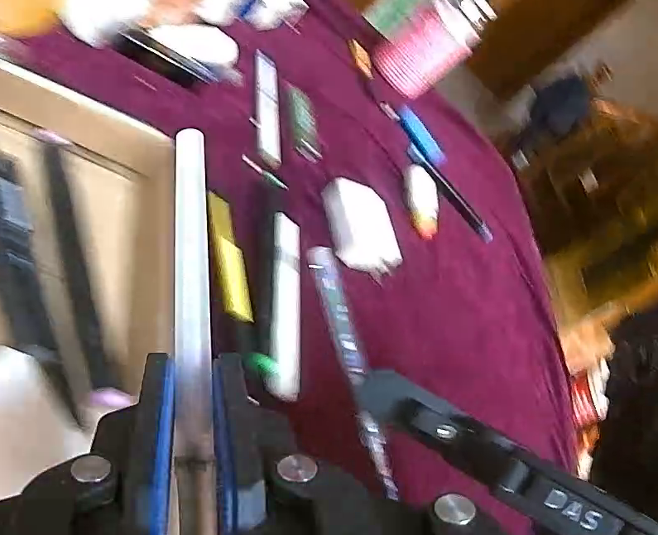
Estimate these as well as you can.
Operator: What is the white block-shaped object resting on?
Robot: The white block-shaped object is resting on a dark purple cloth.
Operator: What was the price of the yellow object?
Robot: The photo cannot show that.
Operator: The point at pixel (193, 257) — depth in cm? Answer in JSON.
Robot: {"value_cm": 13.3}
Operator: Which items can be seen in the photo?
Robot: Gripper, cloth, tray, pens, white block, pink container
